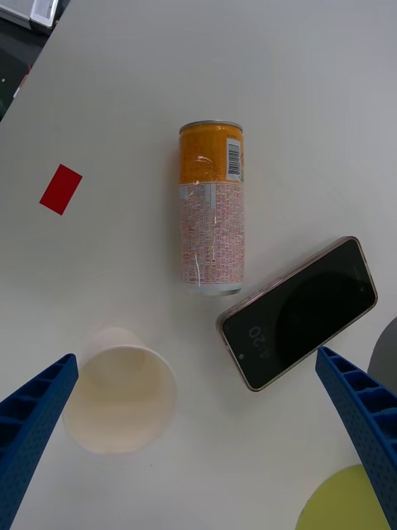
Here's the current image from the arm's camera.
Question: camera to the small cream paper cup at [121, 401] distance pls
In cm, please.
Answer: Roughly 25.8 centimetres.

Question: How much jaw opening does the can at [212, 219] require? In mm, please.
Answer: Roughly 51 millimetres.

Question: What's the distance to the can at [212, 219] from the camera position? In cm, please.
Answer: Roughly 24.7 centimetres.

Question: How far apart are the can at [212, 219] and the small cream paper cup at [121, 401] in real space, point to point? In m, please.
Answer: Roughly 0.160 metres.

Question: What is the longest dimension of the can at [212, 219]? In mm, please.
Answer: Roughly 129 millimetres.

